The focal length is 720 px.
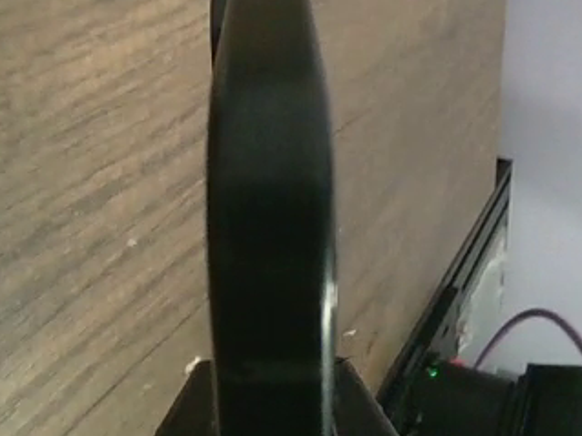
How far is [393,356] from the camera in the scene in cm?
48.3

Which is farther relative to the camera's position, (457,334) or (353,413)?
(457,334)

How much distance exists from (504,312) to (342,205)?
530 mm

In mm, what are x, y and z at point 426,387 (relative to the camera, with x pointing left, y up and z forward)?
(-91, -113, 499)

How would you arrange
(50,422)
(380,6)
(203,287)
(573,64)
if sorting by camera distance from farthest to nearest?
(573,64), (380,6), (203,287), (50,422)

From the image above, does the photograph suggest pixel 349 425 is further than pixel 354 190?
No

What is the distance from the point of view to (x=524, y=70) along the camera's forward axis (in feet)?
2.225

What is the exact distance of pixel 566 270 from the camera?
0.767 metres

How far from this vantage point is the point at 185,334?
25.0cm

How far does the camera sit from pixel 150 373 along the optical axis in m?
0.235

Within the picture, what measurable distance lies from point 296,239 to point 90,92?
0.146m

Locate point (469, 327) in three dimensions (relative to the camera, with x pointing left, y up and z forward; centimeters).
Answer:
(-16.3, -9.9, 67.0)

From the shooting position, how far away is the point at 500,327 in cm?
80.4

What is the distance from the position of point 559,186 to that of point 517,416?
327mm

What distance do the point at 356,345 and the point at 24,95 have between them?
0.935ft

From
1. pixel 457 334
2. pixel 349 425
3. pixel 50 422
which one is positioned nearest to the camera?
pixel 349 425

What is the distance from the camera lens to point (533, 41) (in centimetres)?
66.1

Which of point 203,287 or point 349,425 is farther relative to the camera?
point 203,287

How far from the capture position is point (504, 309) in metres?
0.823

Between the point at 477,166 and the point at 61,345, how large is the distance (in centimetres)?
47.2

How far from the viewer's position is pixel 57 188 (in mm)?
181

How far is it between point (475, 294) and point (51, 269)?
542 mm

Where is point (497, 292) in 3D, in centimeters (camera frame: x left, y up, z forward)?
(-21.8, -7.8, 77.4)
